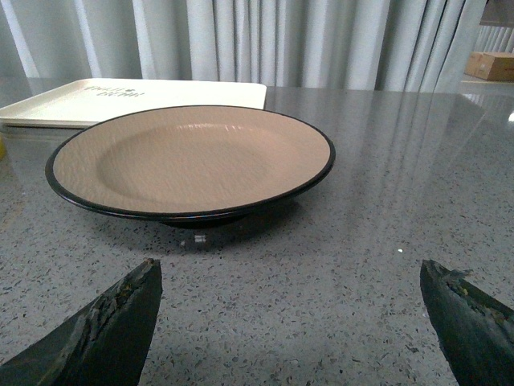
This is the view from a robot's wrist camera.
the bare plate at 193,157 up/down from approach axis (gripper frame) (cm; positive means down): 5.1
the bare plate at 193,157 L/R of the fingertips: left
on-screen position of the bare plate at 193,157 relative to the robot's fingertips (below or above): above
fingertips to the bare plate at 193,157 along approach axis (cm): 21.0
